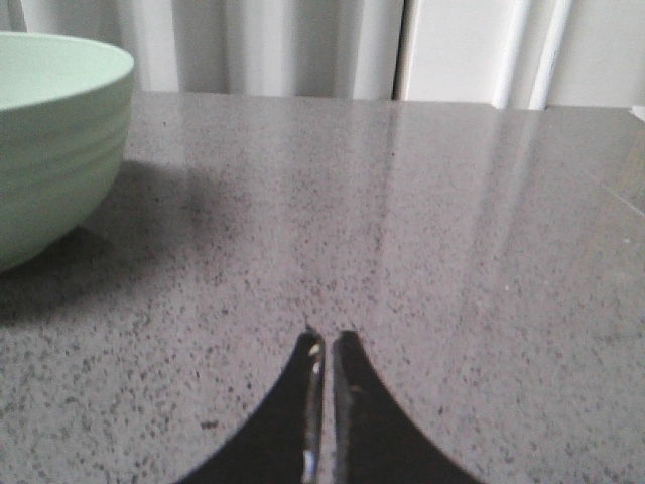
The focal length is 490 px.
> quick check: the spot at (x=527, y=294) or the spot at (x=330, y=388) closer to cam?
Should be the spot at (x=330, y=388).
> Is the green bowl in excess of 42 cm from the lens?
no
